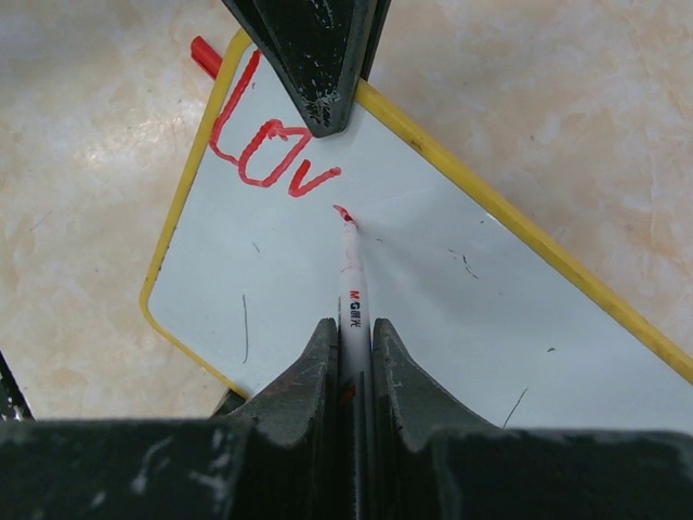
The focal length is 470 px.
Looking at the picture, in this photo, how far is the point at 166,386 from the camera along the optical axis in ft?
1.064

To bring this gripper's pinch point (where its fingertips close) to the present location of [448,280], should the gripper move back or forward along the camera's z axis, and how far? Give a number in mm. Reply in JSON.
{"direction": "forward", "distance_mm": 33}

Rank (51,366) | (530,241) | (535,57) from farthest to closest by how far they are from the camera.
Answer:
(535,57), (51,366), (530,241)

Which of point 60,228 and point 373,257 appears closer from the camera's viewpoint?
point 373,257

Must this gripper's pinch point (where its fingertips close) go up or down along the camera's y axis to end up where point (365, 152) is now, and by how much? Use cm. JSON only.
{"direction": "up", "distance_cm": 5.9}

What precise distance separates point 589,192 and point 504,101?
9.4cm

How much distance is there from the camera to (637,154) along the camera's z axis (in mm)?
344

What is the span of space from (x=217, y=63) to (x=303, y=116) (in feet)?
0.668

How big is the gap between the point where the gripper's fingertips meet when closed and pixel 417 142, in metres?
0.064

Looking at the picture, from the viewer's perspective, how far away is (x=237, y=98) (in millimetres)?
174

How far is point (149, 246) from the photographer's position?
32.7cm

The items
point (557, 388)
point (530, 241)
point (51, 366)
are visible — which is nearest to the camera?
point (530, 241)

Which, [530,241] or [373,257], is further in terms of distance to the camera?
[373,257]

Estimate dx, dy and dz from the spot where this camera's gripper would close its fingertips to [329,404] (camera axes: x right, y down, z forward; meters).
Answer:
(-0.008, 0.004, -0.067)

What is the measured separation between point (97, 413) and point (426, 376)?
30.2cm

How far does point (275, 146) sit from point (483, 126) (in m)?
0.212

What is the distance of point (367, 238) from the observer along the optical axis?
0.187 m

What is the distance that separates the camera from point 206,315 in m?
0.268

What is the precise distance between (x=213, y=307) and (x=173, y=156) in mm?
128

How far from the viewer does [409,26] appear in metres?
0.340

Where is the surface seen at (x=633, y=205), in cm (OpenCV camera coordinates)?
(21.9, -4.2, 34.3)

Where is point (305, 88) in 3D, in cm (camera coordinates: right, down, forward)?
(-1.3, -5.4, 14.9)

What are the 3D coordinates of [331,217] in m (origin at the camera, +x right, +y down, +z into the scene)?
(-0.006, -0.017, 0.188)

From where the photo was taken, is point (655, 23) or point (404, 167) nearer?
point (404, 167)

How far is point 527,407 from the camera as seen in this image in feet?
0.654

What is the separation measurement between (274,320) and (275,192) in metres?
0.080

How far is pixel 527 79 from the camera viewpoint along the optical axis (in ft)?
1.124
